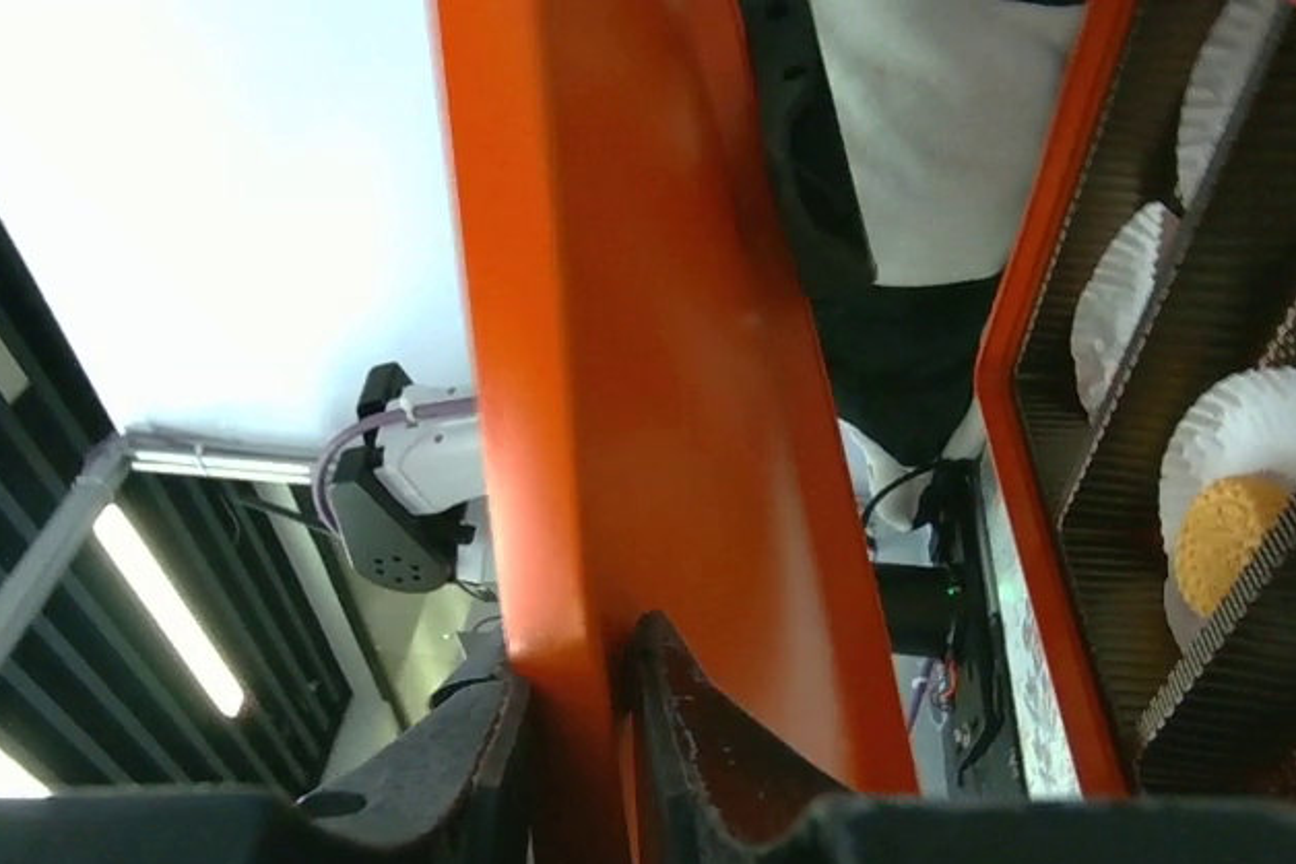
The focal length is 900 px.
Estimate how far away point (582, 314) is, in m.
0.121
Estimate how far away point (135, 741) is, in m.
3.014
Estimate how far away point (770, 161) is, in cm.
22.8
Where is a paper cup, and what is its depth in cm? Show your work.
Position in the image: (1129, 267)
Opposite edges: (1075, 382), (1161, 204)
Span in pixels = √((1161 - 1075)² + (382 - 204)²) = 198 px
Physical span ≈ 7.8 cm
Depth = focal length · physical span / span in pixels = 900 · 7.8 / 198 = 35.5 cm
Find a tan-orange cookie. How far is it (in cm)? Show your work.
Position in the image: (1239, 504)
Opposite edges: (1182, 593), (1256, 477)
Span in pixels = √((1256 - 1182)² + (593 - 477)²) = 138 px
Physical span ≈ 4.6 cm
Depth = focal length · physical span / span in pixels = 900 · 4.6 / 138 = 30.0 cm
